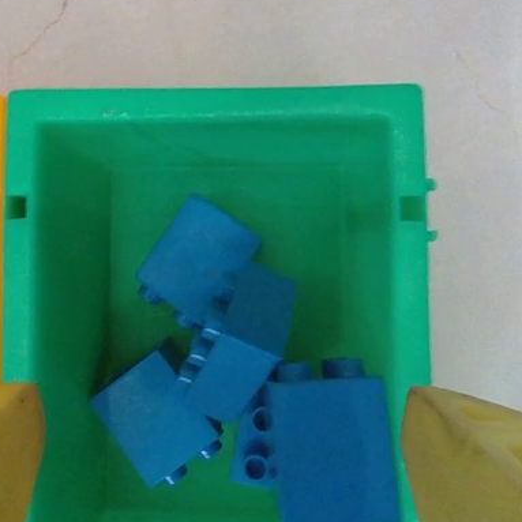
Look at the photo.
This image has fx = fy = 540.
Query: If I exchange the positions of the blue lego at (141, 406) and the squat blue plastic brick at (237, 349), which way does the squat blue plastic brick at (237, 349) travel in this photo, left or right?
Result: Left.
Query: Making a two-panel strip of the squat blue plastic brick at (237, 349) and the blue lego at (141, 406) arranged as they are in the photo, which panel goes on the left, the squat blue plastic brick at (237, 349) or the blue lego at (141, 406)?
Result: The blue lego.
